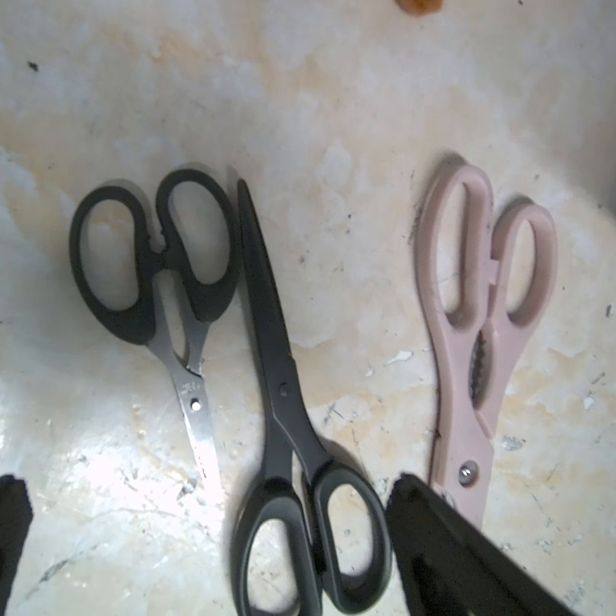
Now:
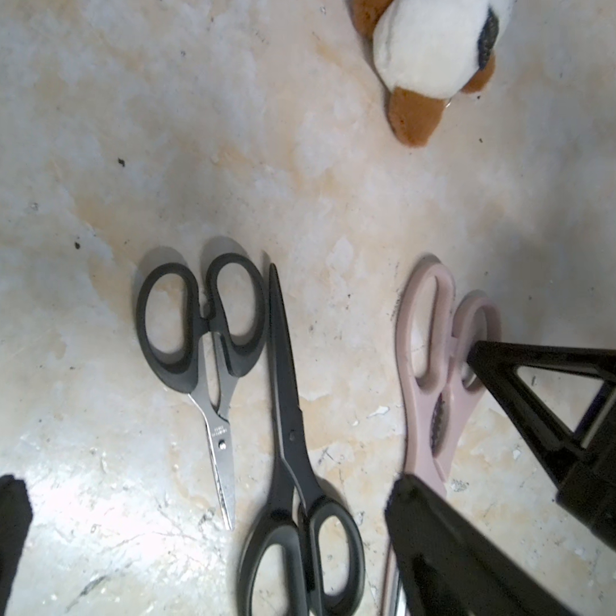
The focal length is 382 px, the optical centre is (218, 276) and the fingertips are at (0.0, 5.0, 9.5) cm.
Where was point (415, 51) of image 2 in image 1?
out of view
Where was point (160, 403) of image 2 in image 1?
[115, 358]
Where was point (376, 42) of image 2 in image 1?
out of view
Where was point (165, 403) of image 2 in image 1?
[121, 358]
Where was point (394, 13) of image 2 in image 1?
out of view
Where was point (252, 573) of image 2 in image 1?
[245, 553]
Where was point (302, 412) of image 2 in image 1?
[296, 363]
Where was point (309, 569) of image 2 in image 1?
[318, 548]
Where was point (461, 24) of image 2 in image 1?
out of view
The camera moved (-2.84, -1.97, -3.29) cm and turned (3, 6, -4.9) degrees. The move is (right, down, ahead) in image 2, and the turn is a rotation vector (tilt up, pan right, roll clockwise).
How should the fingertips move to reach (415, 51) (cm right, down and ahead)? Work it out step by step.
In image 1: out of view, so can't triangulate
Depth by eye ≈ 16.9 cm
Right of the camera ≈ 8.8 cm
Down from the camera ≈ -9.4 cm
Offset = (right, down, depth) − fingertips = (8.8, -9.4, 16.9) − (0.0, 5.0, 9.5) = (8.8, -14.4, 7.4) cm
Between the fingers? no
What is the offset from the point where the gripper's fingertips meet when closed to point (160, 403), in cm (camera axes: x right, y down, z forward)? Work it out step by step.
In image 1: (115, 358)
Lens distortion: small
Corrected for the turn = (115, 358) rotated by (-3, -6, 4.9) degrees = (61, 371)
Disparity in x = 61 − 160 = -99 px
Pixels from centre = 61 − 218 = -157 px
Depth = (focal length × move right − pixels from centre × move ahead) / disparity = (382 × (-2.84) − (-157) × (-3.29)) / (-99) = (-1084.88 − 516.53) / (-99) = -1601.41 / (-99) = 16.2 cm
Right of the camera ≈ -2.4 cm
Down from the camera ≈ 5.0 cm
Offset = (right, down, depth) − fingertips = (-2.4, 5.0, 16.2) − (0.0, 5.0, 9.5) = (-2.4, 0.0, 6.7) cm
Between the fingers? no
